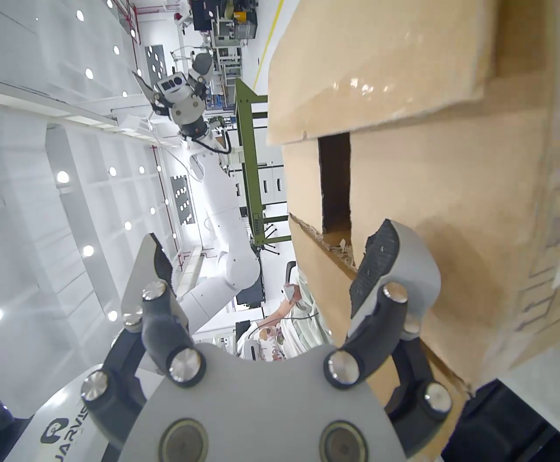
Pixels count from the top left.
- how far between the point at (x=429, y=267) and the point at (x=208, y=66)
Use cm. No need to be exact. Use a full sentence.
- In the real scene, the point at (x=429, y=267) and the point at (x=208, y=66) are separated by 48cm, point to point.
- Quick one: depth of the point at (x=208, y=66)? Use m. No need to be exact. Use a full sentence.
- From where the picture was taken, the point at (x=208, y=66) is about 0.39m away.
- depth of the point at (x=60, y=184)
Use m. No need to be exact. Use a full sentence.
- The point at (x=60, y=184) has a depth from the camera of 3.90m.
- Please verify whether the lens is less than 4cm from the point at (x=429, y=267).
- nope
